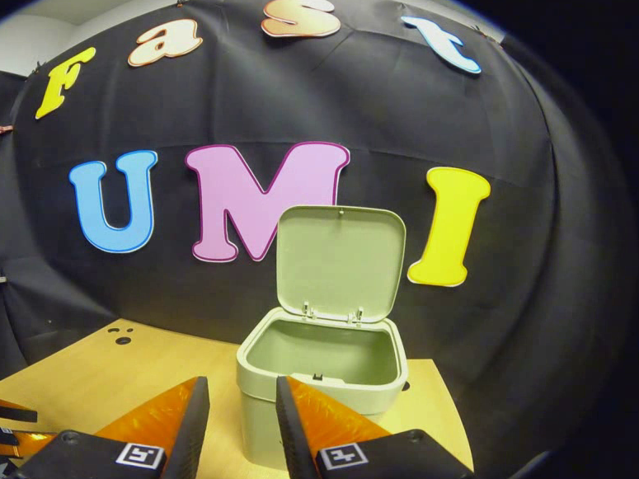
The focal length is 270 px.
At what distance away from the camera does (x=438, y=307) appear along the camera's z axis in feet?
1.98

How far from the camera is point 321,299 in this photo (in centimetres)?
41.6

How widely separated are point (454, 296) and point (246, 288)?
1.736ft

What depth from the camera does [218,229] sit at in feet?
1.84

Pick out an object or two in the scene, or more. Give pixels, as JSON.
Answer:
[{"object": "bin", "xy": [321, 375]}]

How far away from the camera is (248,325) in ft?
2.19

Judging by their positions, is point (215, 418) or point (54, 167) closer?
point (215, 418)

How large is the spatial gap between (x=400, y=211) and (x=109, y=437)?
57.1cm

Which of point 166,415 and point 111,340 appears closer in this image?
point 166,415

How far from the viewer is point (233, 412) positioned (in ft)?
1.38

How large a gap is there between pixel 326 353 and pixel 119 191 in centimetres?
64.3

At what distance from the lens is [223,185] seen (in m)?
0.53

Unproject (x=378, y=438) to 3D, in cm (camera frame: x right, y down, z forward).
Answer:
(3.1, 8.3, 7.2)

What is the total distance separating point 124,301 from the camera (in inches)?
26.60

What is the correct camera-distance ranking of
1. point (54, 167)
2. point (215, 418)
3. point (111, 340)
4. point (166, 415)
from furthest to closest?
1. point (111, 340)
2. point (54, 167)
3. point (215, 418)
4. point (166, 415)

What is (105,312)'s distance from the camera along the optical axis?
2.270 ft

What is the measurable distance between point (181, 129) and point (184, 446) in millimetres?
636

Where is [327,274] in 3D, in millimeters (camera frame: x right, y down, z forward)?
(14, 60, 408)
